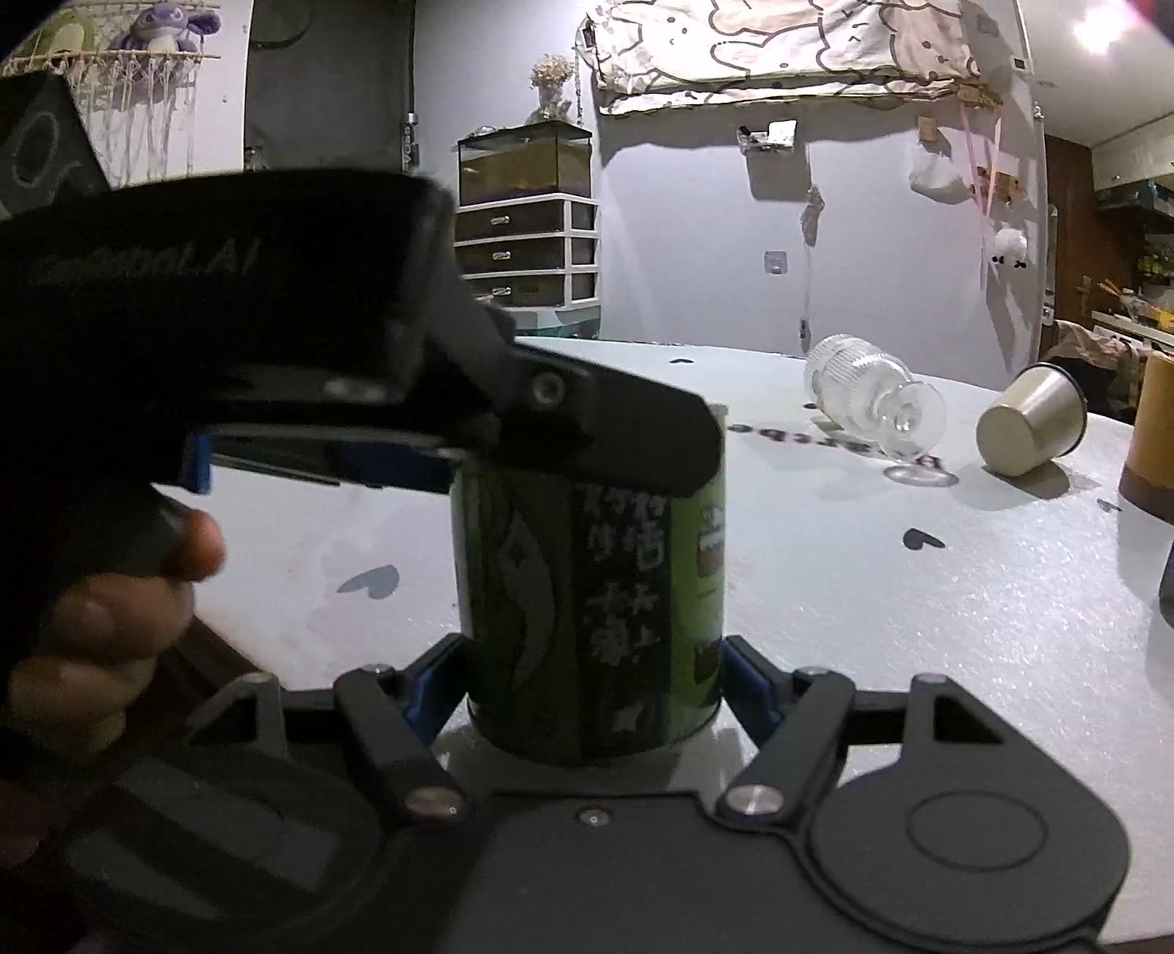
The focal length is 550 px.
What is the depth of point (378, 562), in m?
0.254
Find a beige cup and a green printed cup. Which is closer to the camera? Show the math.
Beige cup: pixel (1037, 422), depth: about 29.1 cm
Green printed cup: pixel (593, 591), depth: about 11.2 cm
Comparison: 11.2 < 29.1
Closer: green printed cup
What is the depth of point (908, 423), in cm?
33.3
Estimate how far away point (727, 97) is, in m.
0.980
